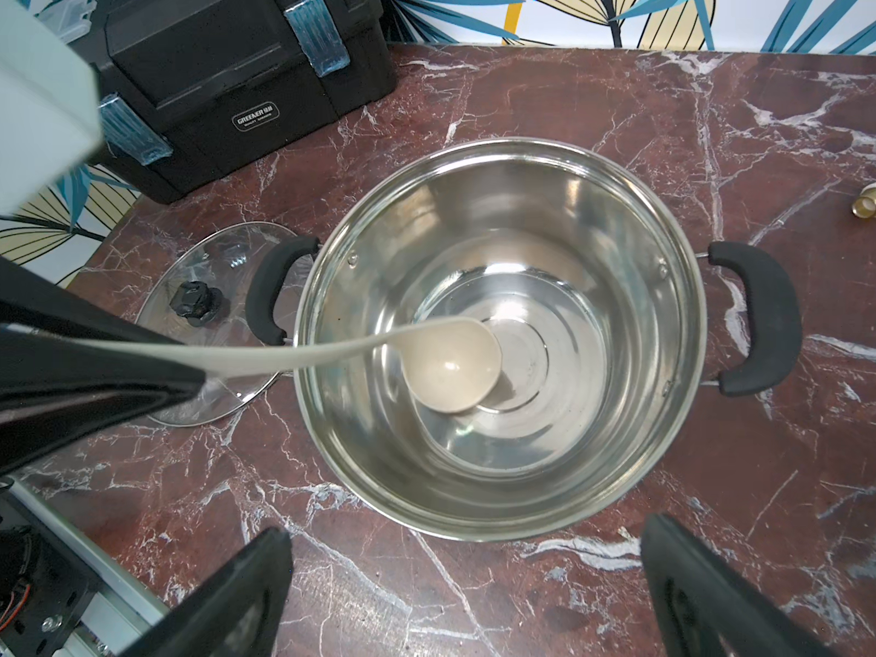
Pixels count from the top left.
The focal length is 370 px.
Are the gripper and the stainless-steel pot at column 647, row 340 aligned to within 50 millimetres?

nope

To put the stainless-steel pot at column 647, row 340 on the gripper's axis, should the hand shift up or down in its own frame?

down

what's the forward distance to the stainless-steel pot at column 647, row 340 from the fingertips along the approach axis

0.147 metres

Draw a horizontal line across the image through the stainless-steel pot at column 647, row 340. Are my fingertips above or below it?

below

